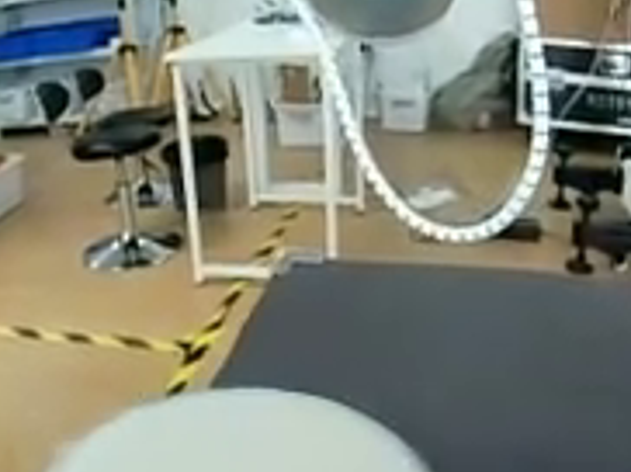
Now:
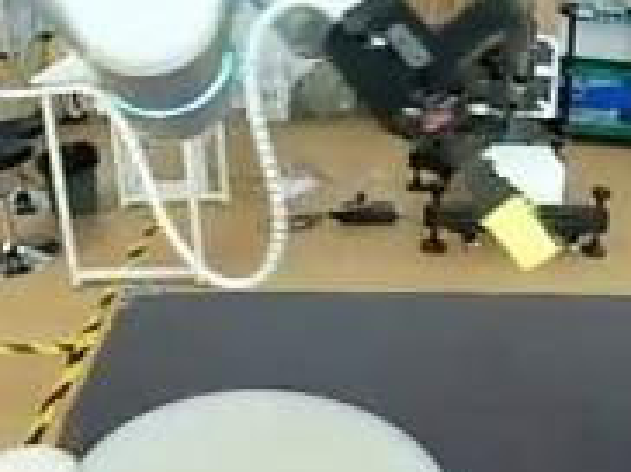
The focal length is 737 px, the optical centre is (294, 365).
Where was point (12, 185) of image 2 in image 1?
[135, 175]
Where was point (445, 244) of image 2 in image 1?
[592, 265]
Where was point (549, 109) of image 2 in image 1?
out of view
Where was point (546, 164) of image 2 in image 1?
out of view
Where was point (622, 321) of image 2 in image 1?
out of view
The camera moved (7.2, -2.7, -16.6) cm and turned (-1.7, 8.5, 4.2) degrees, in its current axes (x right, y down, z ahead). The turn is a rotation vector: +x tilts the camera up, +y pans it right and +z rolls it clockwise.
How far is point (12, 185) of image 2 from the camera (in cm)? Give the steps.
Match in image 1: (135, 175)
Lens distortion: too large to triangulate
Depth by eye ≈ 278.6 cm
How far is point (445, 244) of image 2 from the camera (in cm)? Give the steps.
Match in image 1: (592, 265)
Lens distortion: too large to triangulate
Depth by eye ≈ 260.3 cm
